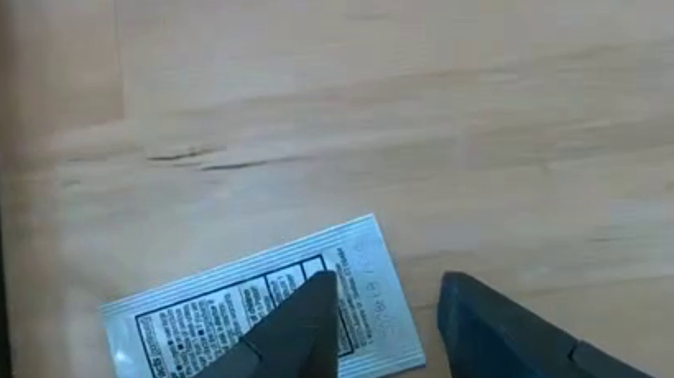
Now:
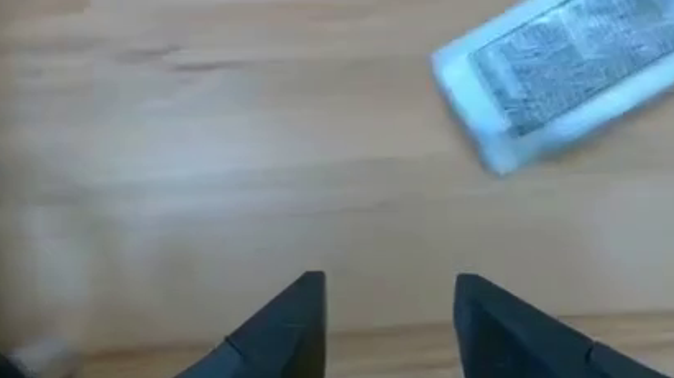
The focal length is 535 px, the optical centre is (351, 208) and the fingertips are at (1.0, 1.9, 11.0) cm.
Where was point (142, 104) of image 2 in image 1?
[177, 205]
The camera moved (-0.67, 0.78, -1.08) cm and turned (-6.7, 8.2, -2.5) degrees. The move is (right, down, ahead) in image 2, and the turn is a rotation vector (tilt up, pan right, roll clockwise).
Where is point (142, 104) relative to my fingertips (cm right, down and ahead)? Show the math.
Same point in image 1: (177, 205)
Lens distortion: small
Corrected for the turn = (177, 205) rotated by (6.7, -8.2, 2.5) degrees = (87, 130)
Parallax in x = 87 − 142 = -55 px
Pixels from centre = 87 − 351 = -264 px
Depth = (focal length × move right − pixels from centre × move ahead) / parallax = (535 × (-0.67) − (-264) × (-1.08)) / (-55) = (-358.45 − 285.12) / (-55) = -643.57 / (-55) = 11.7 cm
Right of the camera = (x − centre x) × depth / focal length = (142 − 351) × 11.7 / 535 = -4.6 cm
Down from the camera = (y − centre y) × depth / focal length = (104 − 208) × 11.7 / 535 = -2.3 cm
From the fingertips = (right, down, depth) − fingertips = (-4.6, -2.3, 11.7) − (1.0, 1.9, 11.0) = (-5.6, -4.2, 0.7) cm
If I closed now, would that point be between the fingertips? no
